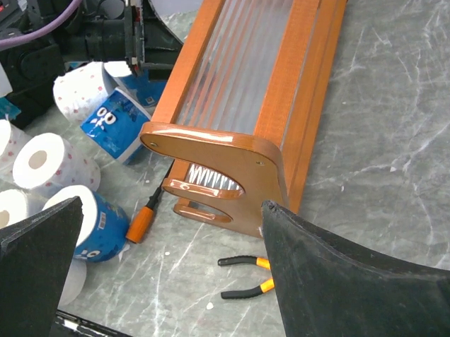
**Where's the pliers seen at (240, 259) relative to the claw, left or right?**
That's right.

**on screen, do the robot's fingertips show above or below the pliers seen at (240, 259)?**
The robot's fingertips appear above the pliers seen at (240, 259) in the shot.

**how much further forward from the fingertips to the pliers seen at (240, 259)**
About 10.7 cm.

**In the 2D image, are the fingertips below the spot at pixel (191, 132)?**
Yes.

